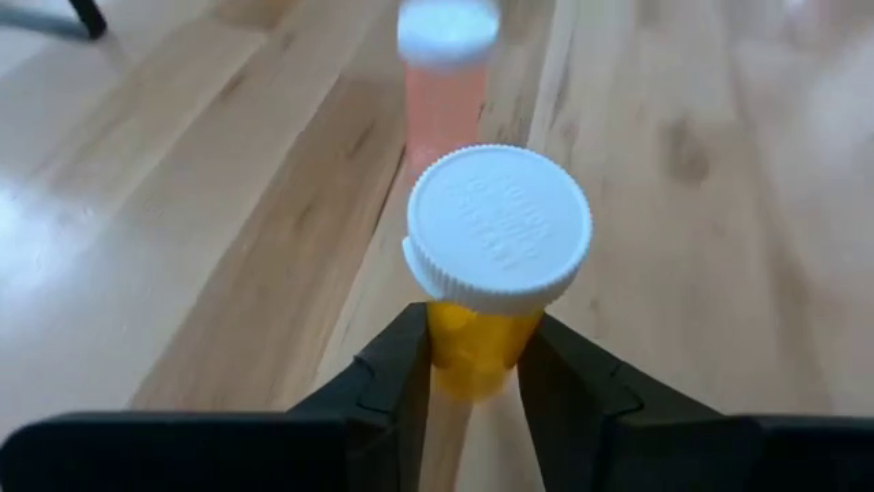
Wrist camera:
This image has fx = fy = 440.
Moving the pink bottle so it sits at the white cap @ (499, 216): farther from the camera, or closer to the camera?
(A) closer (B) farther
A
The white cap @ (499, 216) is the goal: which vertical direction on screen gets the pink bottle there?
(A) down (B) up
A
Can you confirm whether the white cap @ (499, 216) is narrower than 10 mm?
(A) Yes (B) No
B
